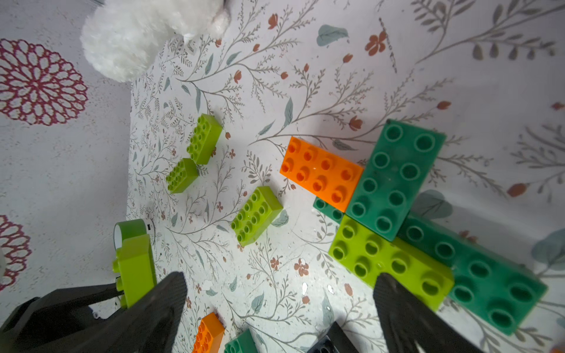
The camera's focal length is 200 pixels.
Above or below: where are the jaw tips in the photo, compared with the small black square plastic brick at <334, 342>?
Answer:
above
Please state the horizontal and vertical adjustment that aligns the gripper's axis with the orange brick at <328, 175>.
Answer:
right 3.4 cm, up 2.2 cm
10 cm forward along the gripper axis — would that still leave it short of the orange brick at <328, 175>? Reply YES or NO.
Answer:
NO
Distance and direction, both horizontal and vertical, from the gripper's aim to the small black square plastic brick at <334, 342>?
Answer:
right 4.4 cm, down 10.3 cm
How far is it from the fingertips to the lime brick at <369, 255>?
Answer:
6.1 cm
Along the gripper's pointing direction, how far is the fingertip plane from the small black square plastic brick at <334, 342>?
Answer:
2.5 cm
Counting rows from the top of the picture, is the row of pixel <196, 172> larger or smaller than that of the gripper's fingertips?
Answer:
smaller
